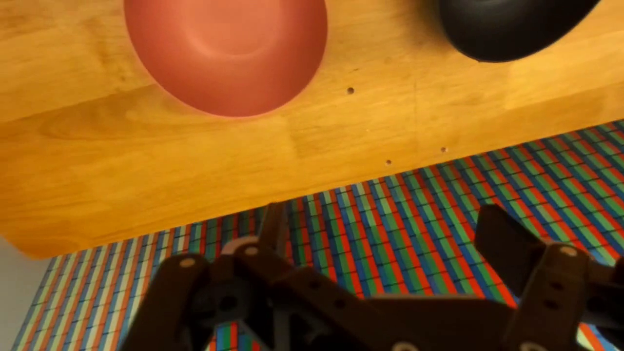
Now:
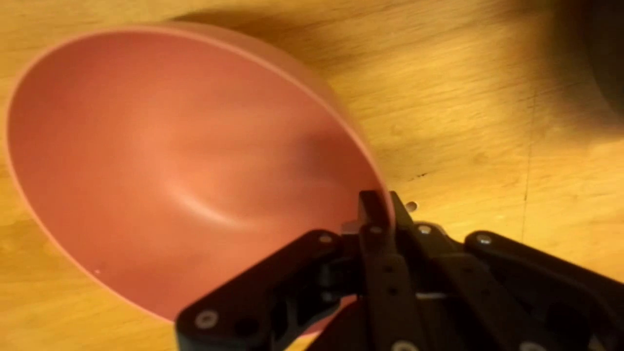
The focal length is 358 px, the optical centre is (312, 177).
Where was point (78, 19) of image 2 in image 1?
out of view
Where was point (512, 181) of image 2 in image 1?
[406, 75]
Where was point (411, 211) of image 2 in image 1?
[349, 94]
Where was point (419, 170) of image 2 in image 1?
[354, 67]
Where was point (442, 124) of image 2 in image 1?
[366, 37]
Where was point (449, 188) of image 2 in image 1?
[371, 79]
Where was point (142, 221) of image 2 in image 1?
[201, 87]
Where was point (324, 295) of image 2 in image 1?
on the gripper
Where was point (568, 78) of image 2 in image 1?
[431, 12]
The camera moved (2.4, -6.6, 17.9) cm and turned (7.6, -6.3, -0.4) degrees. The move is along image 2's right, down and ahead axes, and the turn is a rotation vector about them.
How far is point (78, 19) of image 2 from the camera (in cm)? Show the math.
In image 1: out of view, so can't triangulate
Estimated depth ≈ 17.3 cm
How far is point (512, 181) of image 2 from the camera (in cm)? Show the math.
In image 1: (406, 75)
Lens distortion: small
Corrected for the turn = (406, 75) rotated by (-7.6, 6.3, 0.4) degrees = (447, 123)
Parallax in x = 447 − 512 = -65 px
Pixels from centre = 447 − 312 = 135 px
Depth = (focal length × move right − pixels from centre × move ahead) / parallax = (358 × 2.4 − 135 × 17.9) / (-65) = (859.2 − 2416.5) / (-65) = -1557.3 / (-65) = 24.0 cm
